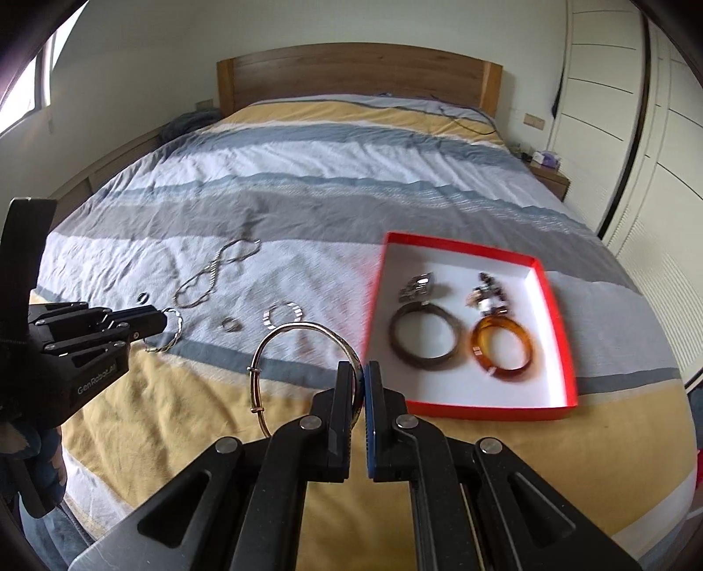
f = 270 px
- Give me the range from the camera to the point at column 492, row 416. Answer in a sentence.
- The camera is 19.4 cm from the point at column 492, row 416.
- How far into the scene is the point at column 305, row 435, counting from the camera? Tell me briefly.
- Close to 7.1 cm.
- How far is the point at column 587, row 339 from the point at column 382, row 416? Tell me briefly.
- Around 34.0 cm.
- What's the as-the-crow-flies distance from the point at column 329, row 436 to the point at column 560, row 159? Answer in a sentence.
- That's roughly 205.9 cm.
